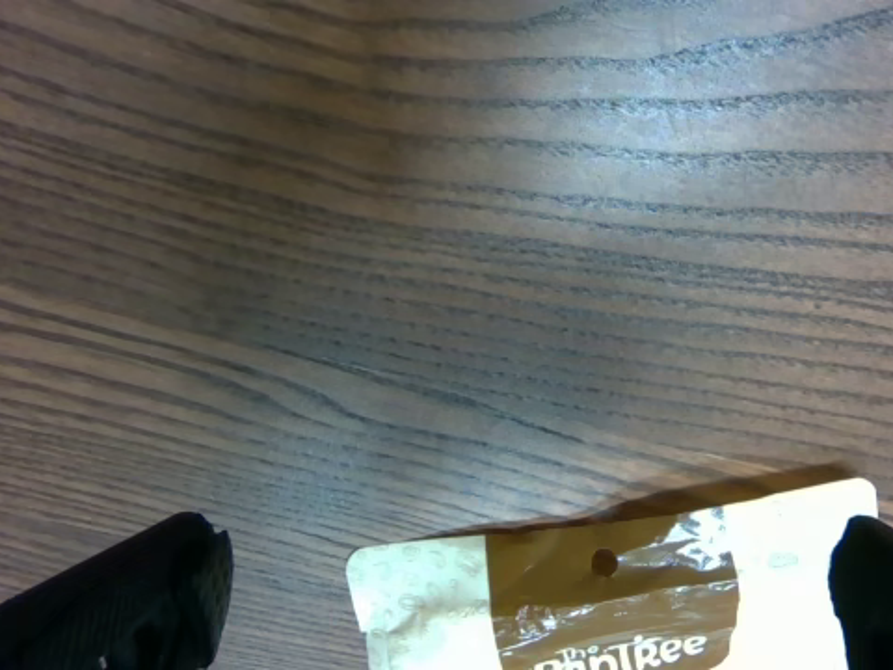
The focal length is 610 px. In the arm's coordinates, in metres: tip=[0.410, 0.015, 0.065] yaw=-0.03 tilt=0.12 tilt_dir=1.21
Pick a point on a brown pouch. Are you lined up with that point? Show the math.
Brown pouch: at (687, 589)
Going straight down, the gripper lands at: (496, 373)
Gap right in the image ≈ 0.054 m
Gap up in the image ≈ -0.060 m
Image right, in the arm's axes = (cos(yaw), sin(yaw)) = (cos(-0.03), sin(-0.03)) = (1.000, -0.030)
Image up, in the arm's axes = (-sin(yaw), cos(yaw)) = (0.030, 1.000)
Move = gap right × image right + gap up × image up = 0.054 × (1.000, -0.030) + (-0.060) × (0.030, 1.000) = (0.052, -0.062) m
Goal = tip + move = (0.410, 0.015) + (0.052, -0.062) = (0.462, -0.047) m
Distance to move = √(0.052² + (-0.062)²) = 0.081 m
Lined up (within 0.02 m)? 0.081 ≥ 0.02, so no
